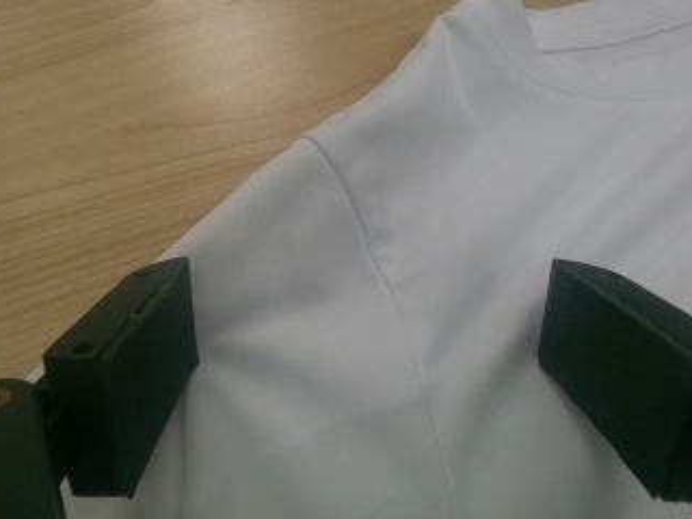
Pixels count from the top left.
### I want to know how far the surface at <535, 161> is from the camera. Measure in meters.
About 0.131 meters

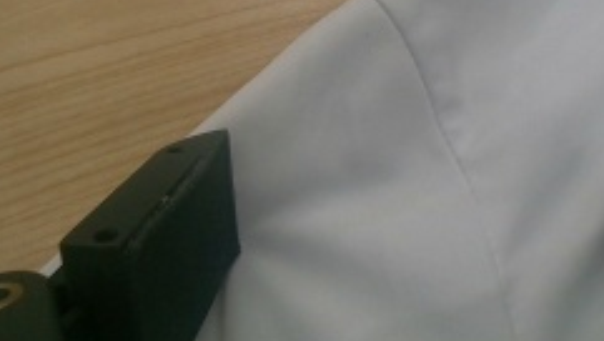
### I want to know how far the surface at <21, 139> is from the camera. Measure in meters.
About 0.125 meters

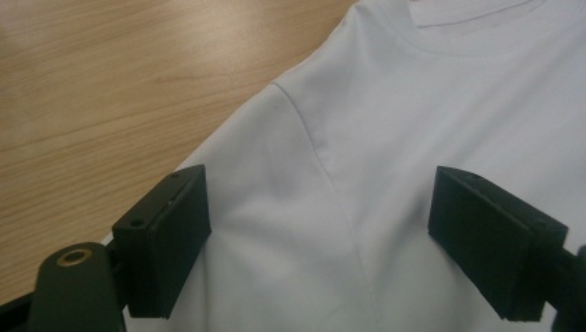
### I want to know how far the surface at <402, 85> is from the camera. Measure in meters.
About 0.136 meters

